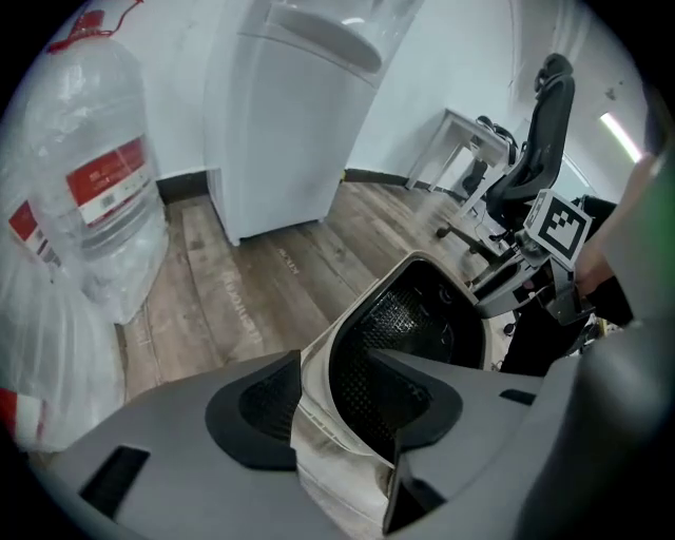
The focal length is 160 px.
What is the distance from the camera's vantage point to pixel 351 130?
0.925 feet

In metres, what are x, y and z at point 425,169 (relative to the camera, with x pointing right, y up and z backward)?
(0.817, 0.945, -1.199)

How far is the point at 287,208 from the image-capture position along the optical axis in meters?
0.363

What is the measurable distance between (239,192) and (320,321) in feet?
0.966

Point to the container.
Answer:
[406, 328]

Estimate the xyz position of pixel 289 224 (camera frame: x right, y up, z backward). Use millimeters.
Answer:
(-128, 130, -412)

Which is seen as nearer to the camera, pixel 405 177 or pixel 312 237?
pixel 312 237

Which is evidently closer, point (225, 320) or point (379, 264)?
point (225, 320)

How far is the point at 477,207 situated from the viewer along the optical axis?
2084mm

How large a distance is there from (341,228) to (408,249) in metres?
0.290

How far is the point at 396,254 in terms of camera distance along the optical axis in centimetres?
53.6

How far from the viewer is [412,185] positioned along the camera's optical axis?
1.200 metres

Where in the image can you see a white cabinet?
(307, 107)

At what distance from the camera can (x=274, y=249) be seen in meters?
0.372

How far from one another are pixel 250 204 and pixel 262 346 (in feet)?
0.904

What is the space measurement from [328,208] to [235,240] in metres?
0.280

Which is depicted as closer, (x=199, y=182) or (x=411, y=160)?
(x=199, y=182)

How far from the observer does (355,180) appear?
2.765 feet

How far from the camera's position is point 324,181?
0.369 m
